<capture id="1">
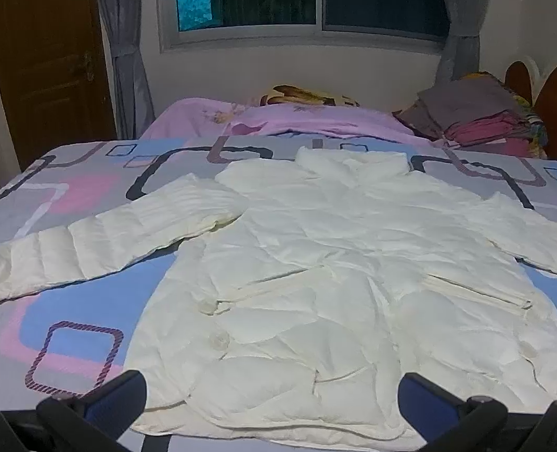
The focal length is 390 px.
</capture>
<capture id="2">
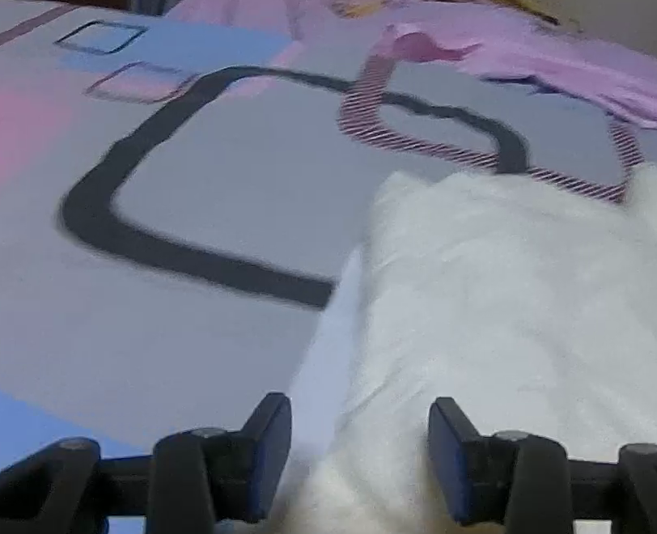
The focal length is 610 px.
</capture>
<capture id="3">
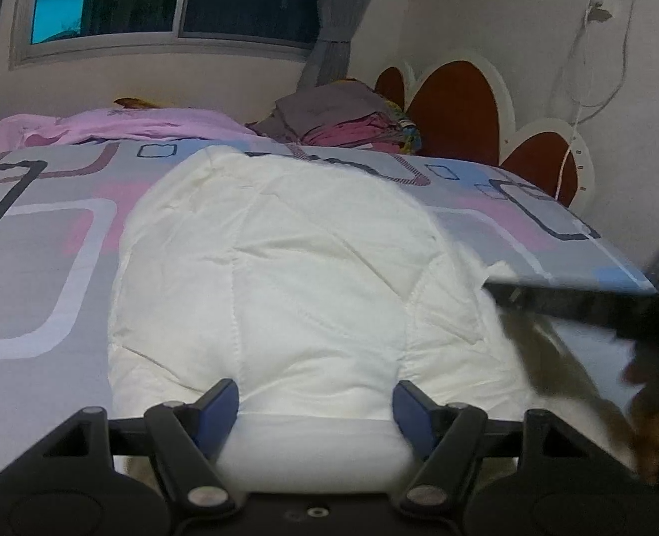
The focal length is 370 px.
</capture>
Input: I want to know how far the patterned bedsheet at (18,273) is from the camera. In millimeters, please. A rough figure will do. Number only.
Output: 250
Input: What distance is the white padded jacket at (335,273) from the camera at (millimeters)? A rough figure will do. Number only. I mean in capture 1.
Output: 460
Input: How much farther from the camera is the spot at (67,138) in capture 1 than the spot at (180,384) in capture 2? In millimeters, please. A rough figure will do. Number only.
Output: 1953
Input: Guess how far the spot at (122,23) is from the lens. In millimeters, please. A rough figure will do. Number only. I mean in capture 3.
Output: 1345
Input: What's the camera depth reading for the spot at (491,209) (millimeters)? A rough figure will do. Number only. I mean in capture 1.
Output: 604
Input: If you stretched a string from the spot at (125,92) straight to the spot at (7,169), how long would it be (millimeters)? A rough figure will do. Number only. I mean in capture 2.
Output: 119
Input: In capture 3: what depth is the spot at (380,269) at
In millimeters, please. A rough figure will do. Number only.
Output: 176
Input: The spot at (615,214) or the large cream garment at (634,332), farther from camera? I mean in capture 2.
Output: spot at (615,214)
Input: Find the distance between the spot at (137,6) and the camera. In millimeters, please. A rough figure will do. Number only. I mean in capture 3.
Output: 1327
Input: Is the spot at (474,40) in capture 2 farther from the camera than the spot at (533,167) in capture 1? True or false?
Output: False.
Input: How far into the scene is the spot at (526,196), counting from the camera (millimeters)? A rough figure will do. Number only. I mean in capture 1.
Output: 722
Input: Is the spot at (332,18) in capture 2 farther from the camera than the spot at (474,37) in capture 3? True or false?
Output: False.
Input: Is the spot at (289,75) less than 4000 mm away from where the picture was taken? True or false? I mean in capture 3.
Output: True.
